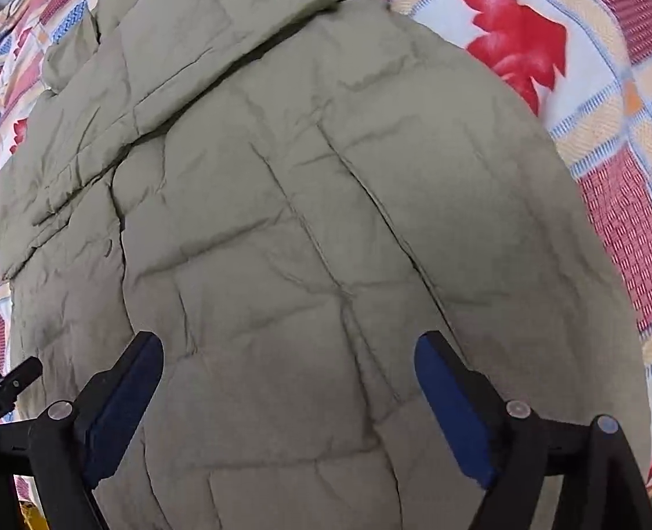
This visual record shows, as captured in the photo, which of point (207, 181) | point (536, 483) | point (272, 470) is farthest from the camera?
point (207, 181)

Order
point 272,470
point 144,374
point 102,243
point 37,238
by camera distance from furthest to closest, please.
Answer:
point 37,238
point 102,243
point 272,470
point 144,374

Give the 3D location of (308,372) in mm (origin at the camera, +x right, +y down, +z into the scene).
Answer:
(-7, 51, 164)

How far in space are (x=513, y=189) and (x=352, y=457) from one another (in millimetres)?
137

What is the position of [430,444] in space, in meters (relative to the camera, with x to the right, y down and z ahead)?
(0.046, 0.077, 0.135)

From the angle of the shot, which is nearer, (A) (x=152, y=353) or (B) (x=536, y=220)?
(A) (x=152, y=353)

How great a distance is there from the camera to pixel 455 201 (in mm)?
151

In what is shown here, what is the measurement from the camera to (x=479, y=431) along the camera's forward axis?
2.73 inches

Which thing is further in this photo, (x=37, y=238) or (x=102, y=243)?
(x=37, y=238)

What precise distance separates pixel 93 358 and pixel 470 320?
257mm

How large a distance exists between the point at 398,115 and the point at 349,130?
0.027 metres

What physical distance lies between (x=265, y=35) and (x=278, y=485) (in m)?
0.254

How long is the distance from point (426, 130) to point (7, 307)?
562 mm

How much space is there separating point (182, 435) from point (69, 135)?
28.4 centimetres

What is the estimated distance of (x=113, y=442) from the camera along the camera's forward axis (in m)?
0.068

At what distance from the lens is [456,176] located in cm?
15.2

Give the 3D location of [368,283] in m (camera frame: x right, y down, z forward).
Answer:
(0.019, 0.009, 0.164)

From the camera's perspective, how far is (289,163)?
190 mm

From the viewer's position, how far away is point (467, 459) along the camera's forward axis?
0.071 meters

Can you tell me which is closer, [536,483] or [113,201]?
[536,483]

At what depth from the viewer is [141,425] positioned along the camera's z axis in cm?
19.6

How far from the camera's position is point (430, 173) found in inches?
6.19

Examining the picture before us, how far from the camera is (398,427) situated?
14.4 cm
